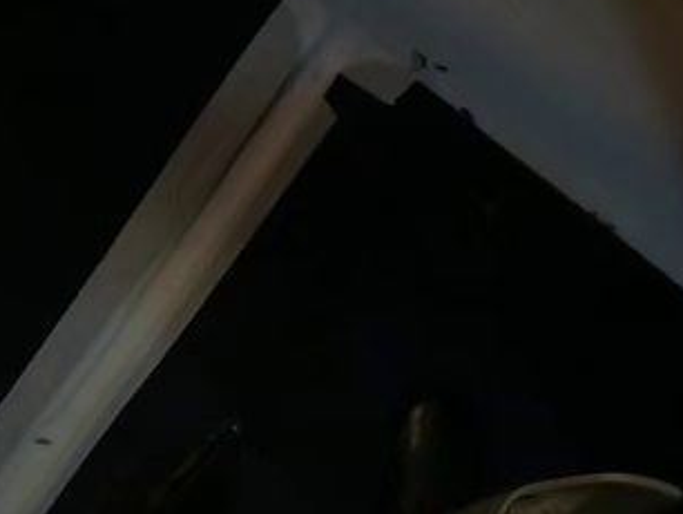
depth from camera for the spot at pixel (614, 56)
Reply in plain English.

The spot at pixel (614, 56) is at a depth of 60.7 centimetres.

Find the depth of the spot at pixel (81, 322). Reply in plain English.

The camera sees the spot at pixel (81, 322) at a depth of 55.6 centimetres.

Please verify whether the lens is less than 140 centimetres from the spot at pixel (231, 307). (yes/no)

yes

